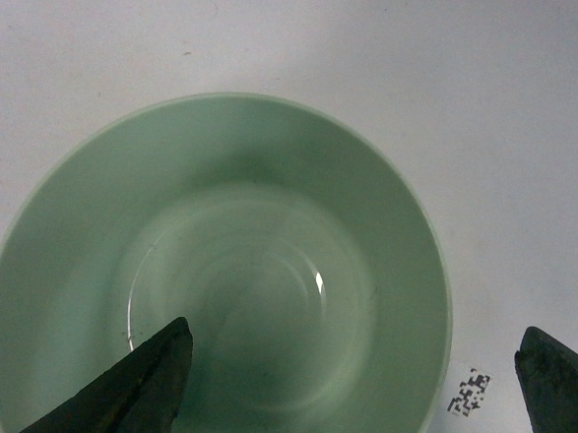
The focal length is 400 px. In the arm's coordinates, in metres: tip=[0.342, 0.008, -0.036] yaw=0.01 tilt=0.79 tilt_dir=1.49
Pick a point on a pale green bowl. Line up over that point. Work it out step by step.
Pale green bowl: at (237, 214)
Going straight down, the gripper lands at: (334, 336)
Error right in the image ≈ -0.039 m
Error up in the image ≈ 0.046 m
Image right, in the arm's axes = (cos(yaw), sin(yaw)) = (cos(0.01), sin(0.01)) = (1.000, 0.010)
Image up, in the arm's axes = (-sin(yaw), cos(yaw)) = (-0.010, 1.000)
Move = error right × image right + error up × image up = -0.039 × (1.000, 0.010) + 0.046 × (-0.010, 1.000) = (-0.039, 0.046) m
Target = tip + move = (0.342, 0.008) + (-0.039, 0.046) = (0.303, 0.054) m
Distance to move = √((-0.039)² + 0.046²) = 0.060 m
Lined up already (within 0.02 m)? 0.060 ≥ 0.02, so no
